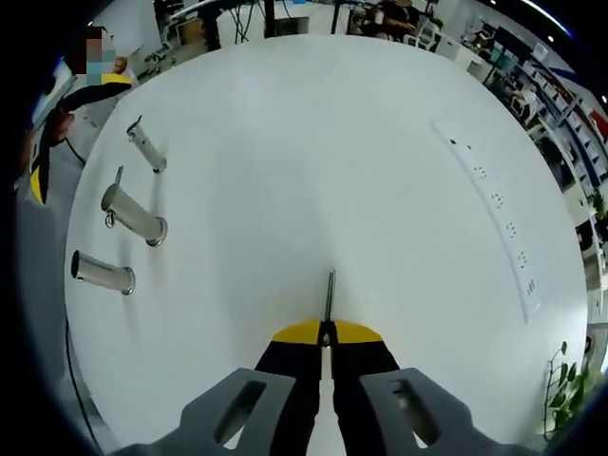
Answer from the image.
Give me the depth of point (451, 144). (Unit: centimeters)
roughly 20.1cm
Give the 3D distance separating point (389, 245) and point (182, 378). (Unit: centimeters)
roughly 19.3cm
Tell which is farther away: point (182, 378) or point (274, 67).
point (274, 67)
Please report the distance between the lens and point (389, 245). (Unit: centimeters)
roughly 14.5cm
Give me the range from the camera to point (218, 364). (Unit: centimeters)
roughly 10.4cm
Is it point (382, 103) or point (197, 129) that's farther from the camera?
point (382, 103)
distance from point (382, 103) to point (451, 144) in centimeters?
roughly 10.6cm
